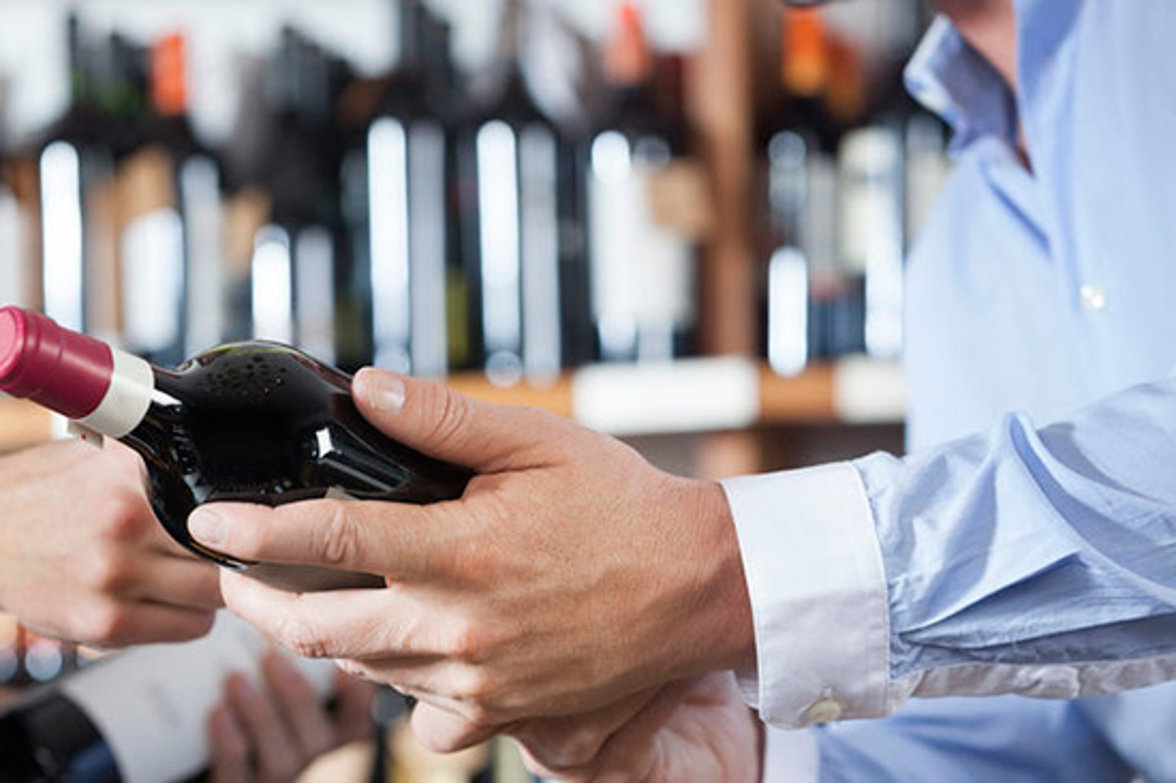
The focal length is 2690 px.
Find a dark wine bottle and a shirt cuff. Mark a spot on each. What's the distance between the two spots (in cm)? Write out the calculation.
Dark wine bottle: at (219, 428), depth ≈ 96.5 cm
Shirt cuff: at (813, 595), depth ≈ 100.7 cm
Gap in the image plane ≈ 22.9 cm
Depth gap = 100.7 - 96.5 = 4.2 cm
Straight-line distance = √(gap in the image plane² + depth gap²) = √(22.9² + 4.2²) = 23.3 cm
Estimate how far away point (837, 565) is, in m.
1.007
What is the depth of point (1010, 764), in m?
1.346
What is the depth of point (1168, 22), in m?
1.200
